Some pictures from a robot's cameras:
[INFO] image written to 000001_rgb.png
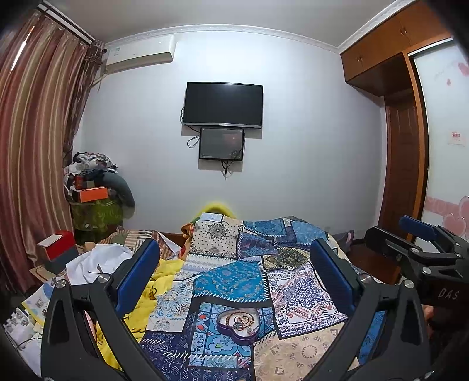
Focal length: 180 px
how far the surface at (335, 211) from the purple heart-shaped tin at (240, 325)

around 1.9 m

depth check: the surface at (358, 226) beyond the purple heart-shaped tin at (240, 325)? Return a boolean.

true

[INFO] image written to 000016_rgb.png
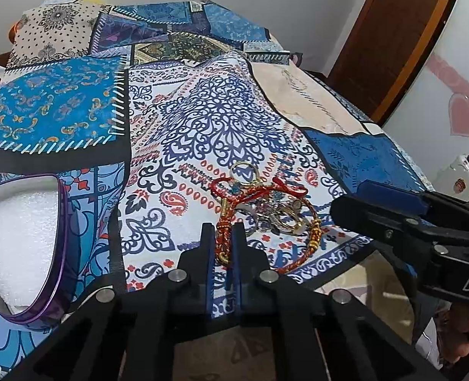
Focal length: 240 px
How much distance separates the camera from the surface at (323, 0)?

around 1.3 m

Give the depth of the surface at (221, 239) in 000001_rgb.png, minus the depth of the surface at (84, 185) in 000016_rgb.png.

0.7 m

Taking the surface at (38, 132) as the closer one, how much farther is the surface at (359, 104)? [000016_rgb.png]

around 1.5 m

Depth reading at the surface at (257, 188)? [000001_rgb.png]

around 1.8 m

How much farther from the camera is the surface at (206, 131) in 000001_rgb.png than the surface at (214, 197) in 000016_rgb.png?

1.4 m

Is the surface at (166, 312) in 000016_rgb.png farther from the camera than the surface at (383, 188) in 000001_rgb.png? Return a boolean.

false

